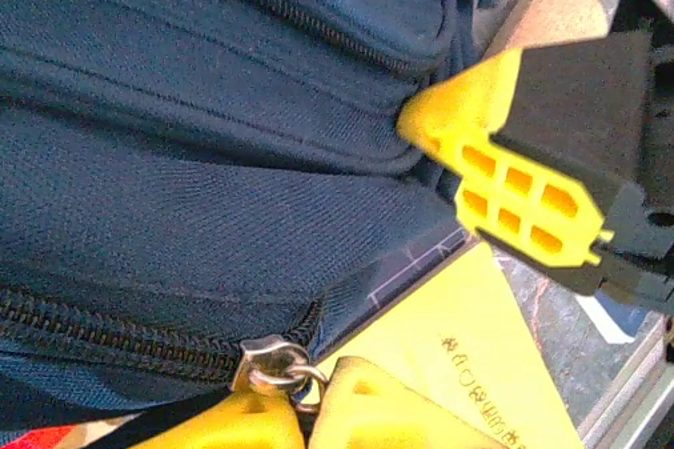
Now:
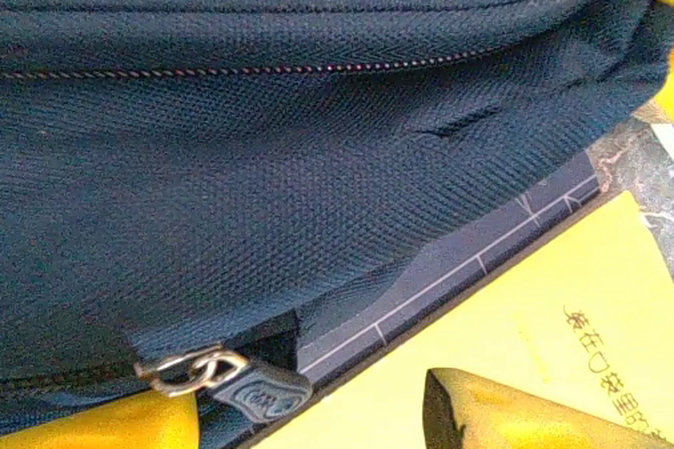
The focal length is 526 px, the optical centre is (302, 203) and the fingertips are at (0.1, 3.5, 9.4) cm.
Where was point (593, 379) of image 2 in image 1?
[463, 390]
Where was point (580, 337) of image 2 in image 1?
[452, 358]
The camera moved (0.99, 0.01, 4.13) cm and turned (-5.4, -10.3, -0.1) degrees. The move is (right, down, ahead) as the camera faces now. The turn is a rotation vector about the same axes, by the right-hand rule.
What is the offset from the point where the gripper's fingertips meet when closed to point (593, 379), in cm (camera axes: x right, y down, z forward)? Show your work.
Same point in image 1: (463, 390)
Lens distortion: small
Without the rotation = (463, 390) rotated by (5.4, 10.3, 0.1) degrees = (567, 348)
Shift in y = 348 − 379 = -31 px
Pixels from centre = 348 − 203 = 145 px
Depth = (focal length × move down − pixels from centre × move ahead) ÷ shift = (526 × 0.01 − 145 × 4.13) ÷ (-31) = (5.26 − 598.85) ÷ (-31) = -593.59 ÷ (-31) = 19.1 cm
Right of the camera ≈ 10.7 cm
Down from the camera ≈ 6.5 cm
Offset = (right, down, depth) − fingertips = (10.7, 6.5, 19.1) − (0.1, 3.5, 9.4) = (10.6, 3.0, 9.7) cm
Would closing now pinch that exact spot? no
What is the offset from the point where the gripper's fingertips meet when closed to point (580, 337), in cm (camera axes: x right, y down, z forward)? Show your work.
Same point in image 1: (452, 358)
Lens distortion: small, but there's too little parallax to triangulate reliably
Depth ≈ 20.0 cm
Right of the camera = (x − centre x) × depth ÷ focal length = (580 − 302) × 20.0 ÷ 526 = 10.6 cm
Down from the camera = (y − centre y) × depth ÷ focal length = (337 − 203) × 20.0 ÷ 526 = 5.1 cm
Offset = (right, down, depth) − fingertips = (10.6, 5.1, 20.0) − (0.1, 3.5, 9.4) = (10.5, 1.6, 10.6) cm
Would closing now pinch that exact spot? no
